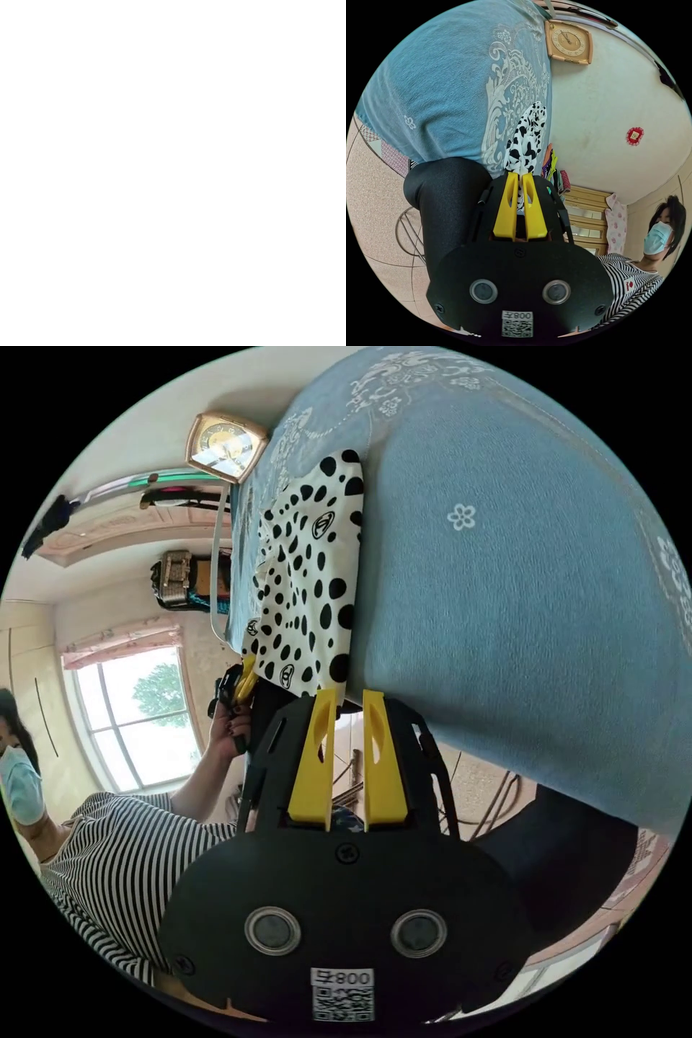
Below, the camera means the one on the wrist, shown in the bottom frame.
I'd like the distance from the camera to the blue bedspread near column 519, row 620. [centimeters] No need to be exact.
About 9 cm.
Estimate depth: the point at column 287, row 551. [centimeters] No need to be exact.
About 28 cm.
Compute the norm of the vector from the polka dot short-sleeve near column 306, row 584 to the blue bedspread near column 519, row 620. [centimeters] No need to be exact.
About 25 cm.
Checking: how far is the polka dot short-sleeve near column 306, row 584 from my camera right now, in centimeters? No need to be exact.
About 25 cm.
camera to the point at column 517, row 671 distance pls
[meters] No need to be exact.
About 0.10 m.
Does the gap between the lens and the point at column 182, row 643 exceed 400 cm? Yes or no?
No.
